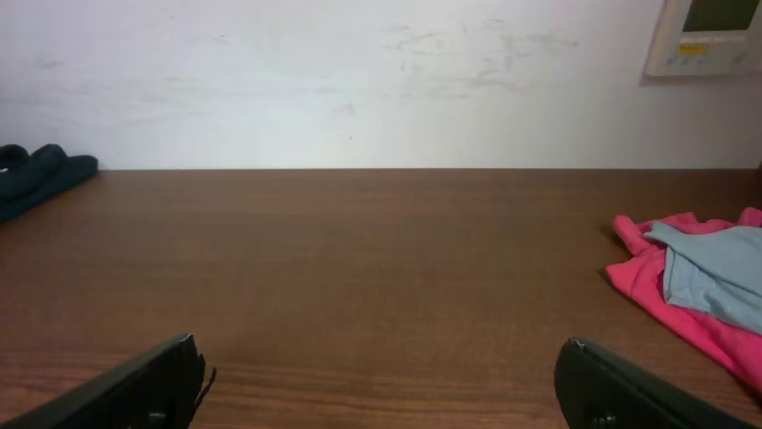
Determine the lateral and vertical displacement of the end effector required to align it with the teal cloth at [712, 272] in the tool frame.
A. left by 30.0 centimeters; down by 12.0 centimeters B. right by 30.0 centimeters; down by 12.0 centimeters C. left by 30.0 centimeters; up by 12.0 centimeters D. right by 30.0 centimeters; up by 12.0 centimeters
B. right by 30.0 centimeters; down by 12.0 centimeters
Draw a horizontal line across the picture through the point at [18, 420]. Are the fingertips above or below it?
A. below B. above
B. above
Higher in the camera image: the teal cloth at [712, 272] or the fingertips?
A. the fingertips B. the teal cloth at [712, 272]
B. the teal cloth at [712, 272]
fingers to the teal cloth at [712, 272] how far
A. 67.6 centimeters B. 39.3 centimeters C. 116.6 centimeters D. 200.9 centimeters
B. 39.3 centimeters
